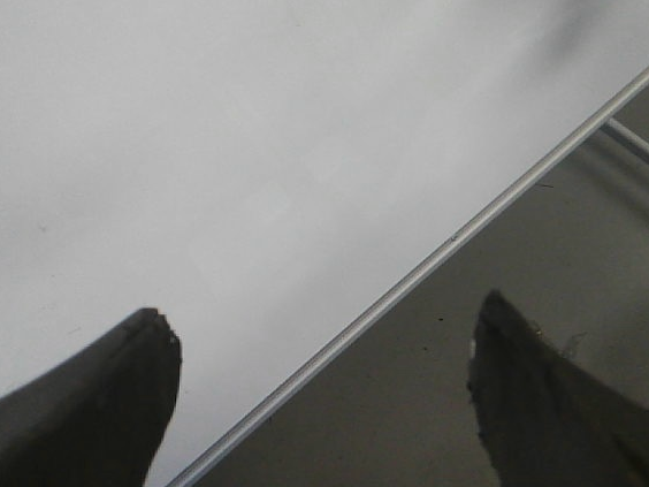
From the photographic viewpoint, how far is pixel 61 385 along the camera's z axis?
0.279ft

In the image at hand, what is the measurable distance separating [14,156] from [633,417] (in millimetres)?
306

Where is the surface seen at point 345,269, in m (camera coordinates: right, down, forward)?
(0.017, 0.021, 0.446)

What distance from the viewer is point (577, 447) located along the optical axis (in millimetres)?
80

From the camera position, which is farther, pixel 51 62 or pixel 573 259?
pixel 573 259

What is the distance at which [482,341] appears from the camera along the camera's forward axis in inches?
4.42

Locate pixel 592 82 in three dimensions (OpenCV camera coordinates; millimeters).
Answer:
(238, -144, 501)

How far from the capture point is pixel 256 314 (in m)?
0.418

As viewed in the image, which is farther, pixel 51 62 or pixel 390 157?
pixel 390 157

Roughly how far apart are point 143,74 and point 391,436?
0.932 metres

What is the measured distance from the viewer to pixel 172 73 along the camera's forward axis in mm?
318

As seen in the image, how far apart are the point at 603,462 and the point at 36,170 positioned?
12.03 inches

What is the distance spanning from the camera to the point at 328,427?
1107 millimetres

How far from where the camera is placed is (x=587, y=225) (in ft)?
3.927

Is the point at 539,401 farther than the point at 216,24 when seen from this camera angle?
No

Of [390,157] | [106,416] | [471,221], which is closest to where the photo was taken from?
[106,416]

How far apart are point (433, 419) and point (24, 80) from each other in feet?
3.207

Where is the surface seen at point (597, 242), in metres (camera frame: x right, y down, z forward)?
(0.568, -0.003, 1.181)

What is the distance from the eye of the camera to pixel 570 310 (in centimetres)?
113.6

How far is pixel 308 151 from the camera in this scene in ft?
1.262

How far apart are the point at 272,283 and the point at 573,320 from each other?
2.944ft

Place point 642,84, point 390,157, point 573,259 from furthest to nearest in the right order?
point 573,259
point 642,84
point 390,157

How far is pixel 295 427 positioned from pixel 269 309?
757 mm
